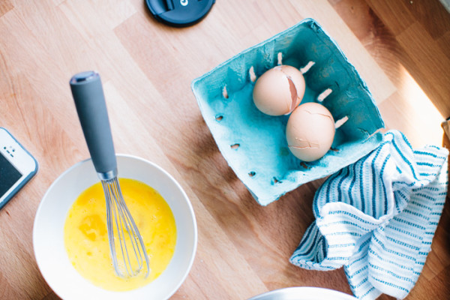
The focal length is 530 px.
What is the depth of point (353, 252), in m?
0.541
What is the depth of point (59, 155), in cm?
53.6
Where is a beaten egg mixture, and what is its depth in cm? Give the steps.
Position in the image: (97, 234)
Endpoints: (67, 249), (173, 217)
Apparent size = √((173 − 67)² + (249 − 217)²) = 111 px
Actual size ≈ 10.7 cm
Depth = focal length × actual size ÷ apparent size = 530 × 10.7 ÷ 111 = 51.1 cm
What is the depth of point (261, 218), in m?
0.544
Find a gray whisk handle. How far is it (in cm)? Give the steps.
Position in the image: (94, 121)
Endpoints: (82, 72), (109, 178)
Apparent size = √((109 − 82)² + (178 − 72)²) = 109 px
Actual size ≈ 8.3 cm
Depth = focal length × actual size ÷ apparent size = 530 × 8.3 ÷ 109 = 40.4 cm
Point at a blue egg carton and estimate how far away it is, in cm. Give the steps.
Position in the image: (266, 131)
Endpoints: (211, 131), (367, 88)
Apparent size = √((367 − 211)² + (131 − 88)²) = 162 px
Actual size ≈ 16.0 cm
Depth = focal length × actual size ÷ apparent size = 530 × 16.0 ÷ 162 = 52.3 cm
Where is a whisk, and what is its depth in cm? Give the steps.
Position in the image: (107, 175)
Endpoints: (82, 73), (134, 275)
Apparent size = √((134 − 82)² + (275 − 73)²) = 209 px
Actual size ≈ 16.9 cm
Depth = focal length × actual size ÷ apparent size = 530 × 16.9 ÷ 209 = 42.9 cm
